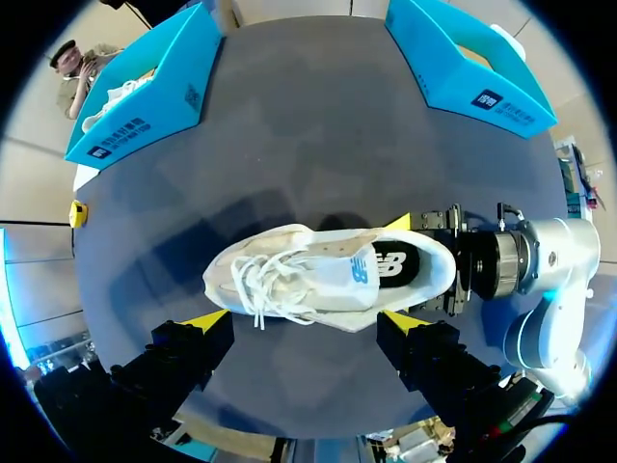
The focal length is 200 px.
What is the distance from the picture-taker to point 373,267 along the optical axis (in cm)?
17.5

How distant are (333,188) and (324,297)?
0.495 ft

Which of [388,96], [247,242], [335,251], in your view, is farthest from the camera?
[388,96]

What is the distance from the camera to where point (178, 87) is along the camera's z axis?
204 mm

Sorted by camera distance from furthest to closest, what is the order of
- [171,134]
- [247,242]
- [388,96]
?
[171,134], [388,96], [247,242]

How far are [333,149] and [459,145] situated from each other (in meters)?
0.233

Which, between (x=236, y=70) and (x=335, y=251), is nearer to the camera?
(x=335, y=251)

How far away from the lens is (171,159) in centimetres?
28.9

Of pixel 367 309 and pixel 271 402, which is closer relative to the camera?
pixel 367 309

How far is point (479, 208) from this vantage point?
25.4 centimetres

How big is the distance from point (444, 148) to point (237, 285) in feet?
1.201

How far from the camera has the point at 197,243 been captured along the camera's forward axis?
0.284 m

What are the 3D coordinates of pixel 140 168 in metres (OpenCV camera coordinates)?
(-0.340, -0.139, 0.296)

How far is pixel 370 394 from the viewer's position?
0.265m

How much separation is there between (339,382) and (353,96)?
1.531ft

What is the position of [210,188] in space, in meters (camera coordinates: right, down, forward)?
(-0.148, -0.073, 0.283)

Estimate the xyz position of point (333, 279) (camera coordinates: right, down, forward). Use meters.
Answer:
(0.024, 0.039, 0.183)

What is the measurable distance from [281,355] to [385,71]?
52.3cm

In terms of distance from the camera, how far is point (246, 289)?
0.200 meters

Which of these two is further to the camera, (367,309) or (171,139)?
(171,139)

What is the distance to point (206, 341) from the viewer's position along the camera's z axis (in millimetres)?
72

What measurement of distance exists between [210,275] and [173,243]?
13.3cm

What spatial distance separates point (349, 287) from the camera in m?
0.180
